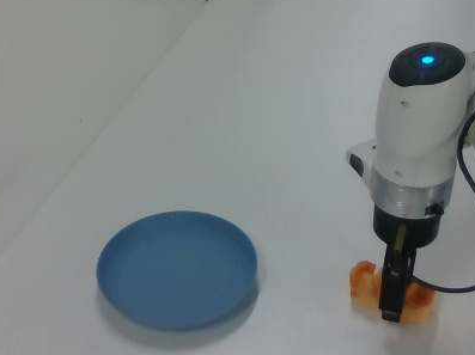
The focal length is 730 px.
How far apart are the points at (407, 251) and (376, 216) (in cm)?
5.2
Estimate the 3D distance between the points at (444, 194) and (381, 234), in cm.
9.5
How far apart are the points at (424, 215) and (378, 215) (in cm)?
5.8
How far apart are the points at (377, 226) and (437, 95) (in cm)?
20.5
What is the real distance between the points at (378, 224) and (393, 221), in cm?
2.8
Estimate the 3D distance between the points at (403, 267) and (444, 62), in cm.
25.9
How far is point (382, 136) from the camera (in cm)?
75.5
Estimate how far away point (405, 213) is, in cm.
79.0
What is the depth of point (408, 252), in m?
0.835
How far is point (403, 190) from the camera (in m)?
0.771
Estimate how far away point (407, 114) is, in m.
0.712
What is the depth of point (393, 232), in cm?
82.4
